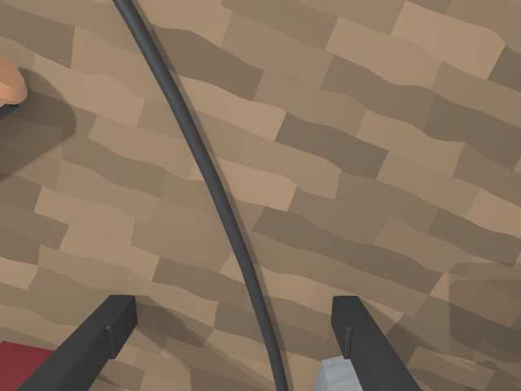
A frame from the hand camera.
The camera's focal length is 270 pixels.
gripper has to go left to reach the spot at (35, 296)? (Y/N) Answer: Y
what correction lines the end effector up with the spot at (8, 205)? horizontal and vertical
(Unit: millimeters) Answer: left: 93 mm and up: 46 mm
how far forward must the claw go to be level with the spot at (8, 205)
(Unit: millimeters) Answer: 5 mm
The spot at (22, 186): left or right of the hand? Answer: left
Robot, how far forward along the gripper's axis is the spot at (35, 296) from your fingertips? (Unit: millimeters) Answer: 5 mm
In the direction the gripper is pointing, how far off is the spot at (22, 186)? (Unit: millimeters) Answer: 5 mm
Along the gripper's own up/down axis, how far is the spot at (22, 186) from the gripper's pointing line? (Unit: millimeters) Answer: up: 54 mm
